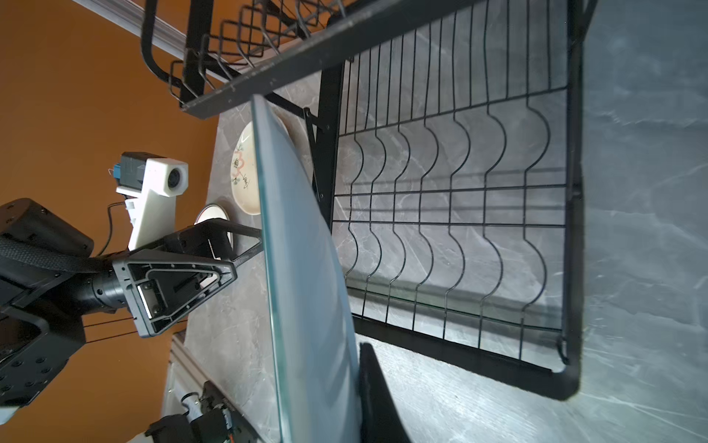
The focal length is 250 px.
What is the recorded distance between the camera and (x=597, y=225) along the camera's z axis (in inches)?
9.24

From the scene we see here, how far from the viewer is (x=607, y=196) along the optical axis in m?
0.23

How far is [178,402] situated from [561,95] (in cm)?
98.8

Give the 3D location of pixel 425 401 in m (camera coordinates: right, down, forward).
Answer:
(0.100, 0.217, 0.313)

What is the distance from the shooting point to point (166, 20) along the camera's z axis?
56.8 centimetres

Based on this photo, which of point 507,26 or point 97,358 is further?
point 97,358

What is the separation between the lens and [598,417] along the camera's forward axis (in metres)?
0.23

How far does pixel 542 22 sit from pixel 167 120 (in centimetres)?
76.6

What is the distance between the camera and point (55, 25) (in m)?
0.48

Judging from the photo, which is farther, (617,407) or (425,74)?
(425,74)

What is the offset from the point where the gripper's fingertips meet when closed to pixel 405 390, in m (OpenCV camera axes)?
(0.078, 0.164, 0.233)

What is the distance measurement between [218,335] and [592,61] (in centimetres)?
76.6

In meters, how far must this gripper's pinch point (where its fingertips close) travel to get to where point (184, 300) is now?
0.19

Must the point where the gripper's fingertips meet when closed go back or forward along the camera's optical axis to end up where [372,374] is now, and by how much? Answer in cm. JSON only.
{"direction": "back", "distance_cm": 1.9}

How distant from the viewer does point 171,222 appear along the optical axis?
0.873ft

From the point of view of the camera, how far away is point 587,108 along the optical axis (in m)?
0.25

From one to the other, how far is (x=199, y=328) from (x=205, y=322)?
39 millimetres

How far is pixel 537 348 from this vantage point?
25.3 cm

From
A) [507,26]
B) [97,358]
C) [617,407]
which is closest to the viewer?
[617,407]

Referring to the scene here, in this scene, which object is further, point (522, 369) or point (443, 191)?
point (443, 191)

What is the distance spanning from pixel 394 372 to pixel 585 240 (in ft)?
0.86

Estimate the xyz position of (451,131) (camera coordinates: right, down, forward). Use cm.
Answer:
(13.3, -10.0, 31.6)

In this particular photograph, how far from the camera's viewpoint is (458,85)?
1.031 ft

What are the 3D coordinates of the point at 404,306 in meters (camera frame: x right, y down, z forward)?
(0.079, 0.113, 0.335)

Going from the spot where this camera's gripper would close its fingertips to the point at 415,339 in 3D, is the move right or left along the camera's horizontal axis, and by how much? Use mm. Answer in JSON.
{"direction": "right", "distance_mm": 75}

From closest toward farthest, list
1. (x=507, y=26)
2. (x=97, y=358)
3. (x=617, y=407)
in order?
(x=617, y=407) < (x=507, y=26) < (x=97, y=358)

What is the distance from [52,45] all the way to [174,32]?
0.729ft
